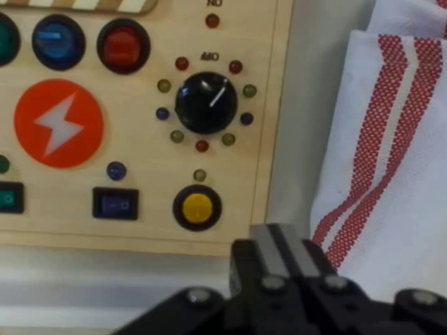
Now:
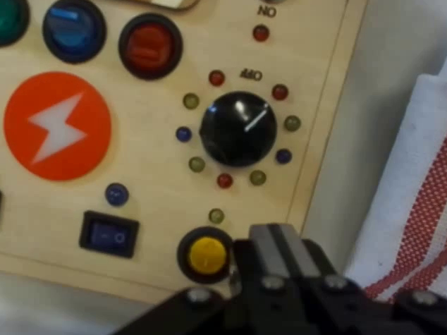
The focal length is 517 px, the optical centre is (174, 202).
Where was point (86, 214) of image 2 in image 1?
[94, 190]
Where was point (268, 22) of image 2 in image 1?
[217, 11]
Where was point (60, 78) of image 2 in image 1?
[54, 84]
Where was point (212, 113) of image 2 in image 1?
[183, 93]
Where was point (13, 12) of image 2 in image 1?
[6, 36]
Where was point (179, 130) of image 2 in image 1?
[158, 111]
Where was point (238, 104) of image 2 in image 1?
[203, 83]
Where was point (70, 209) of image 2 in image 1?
[80, 188]
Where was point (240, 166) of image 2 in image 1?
[212, 132]
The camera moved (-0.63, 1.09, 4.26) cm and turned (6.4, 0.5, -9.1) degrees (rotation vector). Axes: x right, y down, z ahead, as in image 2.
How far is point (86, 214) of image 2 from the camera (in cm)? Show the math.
Match in image 1: (94, 190)
Lens distortion: small
Corrected for the turn = (94, 190) rotated by (-6.4, -0.5, 9.1) degrees = (88, 235)
Shift in y = 235 - 214 = 21 px
Pixels from centre = 235 - 202 = 33 px
Depth = (focal length · move down - pixels from centre · move ahead) / shift = (517 · 1.09 - 33 · 4.26) / 21 = (563.53 - 140.58) / 21 = 422.95 / 21 = 20.1 cm
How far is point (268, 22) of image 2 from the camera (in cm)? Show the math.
Match in image 1: (217, 11)
Lens distortion: small
Corrected for the turn = (217, 11) rotated by (-6.4, -0.5, 9.1) degrees = (235, 83)
Shift in y = 83 - 22 = 61 px
Pixels from centre = 83 - 202 = -119 px
Depth = (focal length · move down - pixels from centre · move ahead) / shift = (517 · 1.09 - (-119) · 4.26) / 61 = (563.53 - (-506.94)) / 61 = 1070.47 / 61 = 17.5 cm
